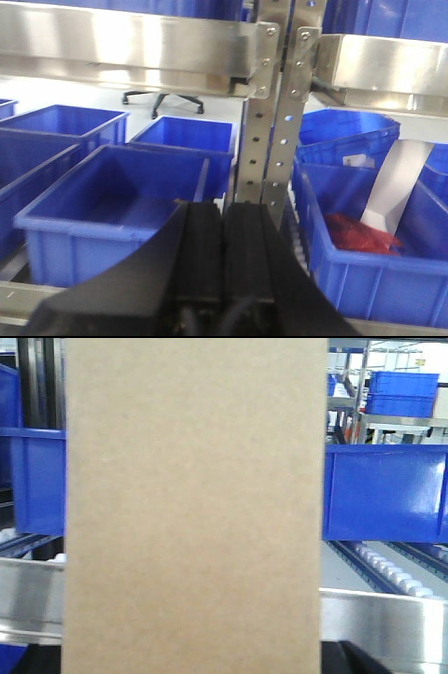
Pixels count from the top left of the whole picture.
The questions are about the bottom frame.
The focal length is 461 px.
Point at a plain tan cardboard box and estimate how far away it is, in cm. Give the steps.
Pixel: (192, 552)
Edge pixels: (67, 559), (319, 564)
Size in pixels = √((319 - 67)² + (564 - 559)²) = 252 px
Real size ≈ 4.4 cm
Depth = focal length · real size / size in pixels = 461 · 4.4 / 252 = 8.0 cm
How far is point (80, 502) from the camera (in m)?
0.078
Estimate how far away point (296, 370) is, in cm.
7.8
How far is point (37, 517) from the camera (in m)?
0.790
